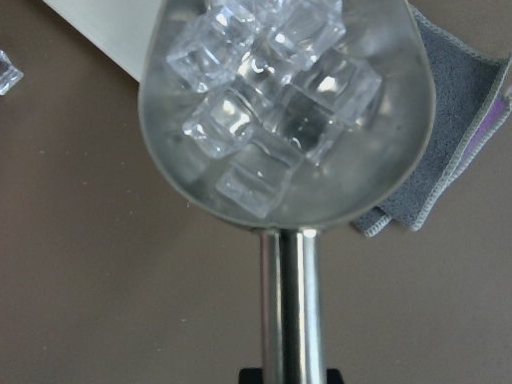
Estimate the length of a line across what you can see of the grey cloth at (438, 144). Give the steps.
True size ~ 13.0 cm
Endpoints: (415, 230), (466, 45)
Size in the image = sqrt((466 - 415)**2 + (230 - 45)**2) = 192 px
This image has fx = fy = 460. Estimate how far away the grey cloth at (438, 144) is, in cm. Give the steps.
Distance from the camera = focal length * true size / size in the image = 460 * 13.0 / 192 = 31.1 cm
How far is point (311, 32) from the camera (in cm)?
17.1
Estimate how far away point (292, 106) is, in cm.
16.0
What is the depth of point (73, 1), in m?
0.314
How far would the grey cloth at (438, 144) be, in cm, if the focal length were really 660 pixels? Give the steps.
Distance from the camera = focal length * true size / size in the image = 660 * 13.0 / 192 = 44.7 cm
